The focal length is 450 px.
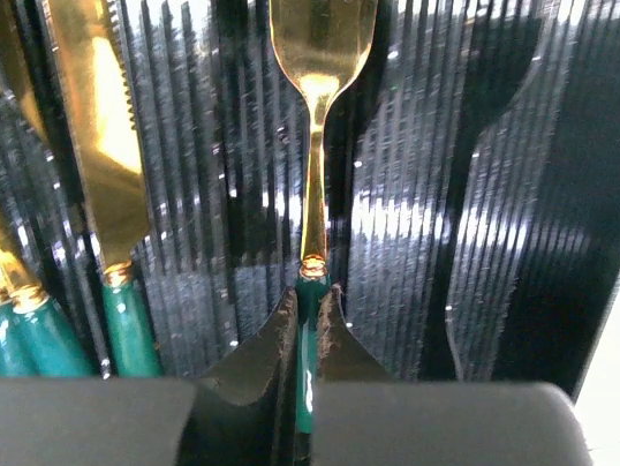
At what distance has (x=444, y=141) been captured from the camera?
0.523 ft

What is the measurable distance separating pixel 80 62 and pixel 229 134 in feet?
0.140

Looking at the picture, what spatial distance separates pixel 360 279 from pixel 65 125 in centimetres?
11.1

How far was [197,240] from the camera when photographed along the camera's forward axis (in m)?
0.152

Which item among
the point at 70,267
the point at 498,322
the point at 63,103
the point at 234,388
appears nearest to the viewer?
the point at 234,388

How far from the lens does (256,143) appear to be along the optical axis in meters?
0.143

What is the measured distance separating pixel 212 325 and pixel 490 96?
12.9 centimetres

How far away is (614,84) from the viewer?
0.145 metres

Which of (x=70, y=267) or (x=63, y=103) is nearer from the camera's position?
(x=63, y=103)

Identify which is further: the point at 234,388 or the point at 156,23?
the point at 156,23

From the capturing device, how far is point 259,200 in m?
0.152

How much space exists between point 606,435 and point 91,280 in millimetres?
328

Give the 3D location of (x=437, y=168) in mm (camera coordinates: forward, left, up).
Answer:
(163, -46, 23)

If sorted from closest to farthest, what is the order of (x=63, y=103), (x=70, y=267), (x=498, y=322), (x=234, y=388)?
(x=234, y=388), (x=63, y=103), (x=70, y=267), (x=498, y=322)

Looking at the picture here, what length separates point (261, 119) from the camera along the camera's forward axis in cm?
14.0

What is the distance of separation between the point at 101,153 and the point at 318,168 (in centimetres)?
6.1

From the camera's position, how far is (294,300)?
0.129 meters

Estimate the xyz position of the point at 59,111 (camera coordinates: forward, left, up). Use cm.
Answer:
(12.5, 6.7, 3.3)

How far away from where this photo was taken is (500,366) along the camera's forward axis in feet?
0.706

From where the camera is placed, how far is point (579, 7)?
149 mm

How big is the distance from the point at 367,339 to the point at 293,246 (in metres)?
0.058

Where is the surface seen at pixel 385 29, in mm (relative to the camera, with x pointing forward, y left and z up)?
(138, -23, 62)
